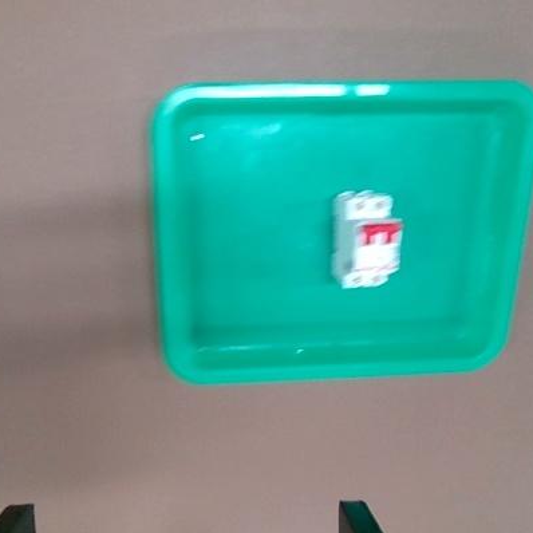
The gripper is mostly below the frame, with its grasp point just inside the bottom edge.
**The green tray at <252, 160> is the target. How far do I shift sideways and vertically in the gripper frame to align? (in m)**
right: 0.041 m and up: 0.169 m

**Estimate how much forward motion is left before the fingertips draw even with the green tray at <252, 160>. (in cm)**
31.3 cm

